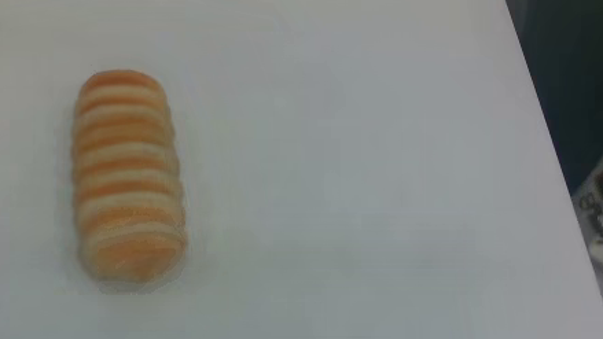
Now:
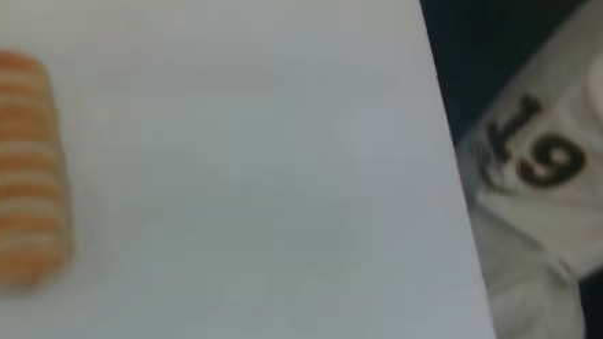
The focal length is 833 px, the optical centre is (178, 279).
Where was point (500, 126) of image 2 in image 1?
out of view
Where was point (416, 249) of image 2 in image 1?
[529, 265]
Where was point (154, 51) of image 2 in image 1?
[263, 85]
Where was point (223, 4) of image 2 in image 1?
[328, 48]
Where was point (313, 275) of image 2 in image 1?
[422, 285]
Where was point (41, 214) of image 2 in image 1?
[155, 206]
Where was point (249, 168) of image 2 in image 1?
[354, 186]
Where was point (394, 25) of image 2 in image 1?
[497, 67]
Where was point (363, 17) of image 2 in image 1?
[465, 59]
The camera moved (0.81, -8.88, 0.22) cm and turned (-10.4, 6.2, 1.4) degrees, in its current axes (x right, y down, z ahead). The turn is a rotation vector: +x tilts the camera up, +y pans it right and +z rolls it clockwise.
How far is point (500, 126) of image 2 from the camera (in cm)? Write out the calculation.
Match in image 1: out of view, so can't triangulate
Estimated depth ≈ 66.2 cm
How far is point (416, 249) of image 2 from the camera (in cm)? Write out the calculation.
Match in image 1: (529, 265)
Lens distortion: small
With the camera's turn undone = (529, 265) rotated by (10.4, -6.2, -1.4) degrees = (431, 108)
Shift in y = 108 - 249 = -141 px
Pixels from centre = 108 - 279 = -171 px
Depth = (focal length · move down - pixels from centre · move ahead) / shift = (833 · (-8.88) - (-171) · 0.22) / (-141) = (-7397.04 - (-37.62)) / (-141) = -7359.42 / (-141) = 52.2 cm
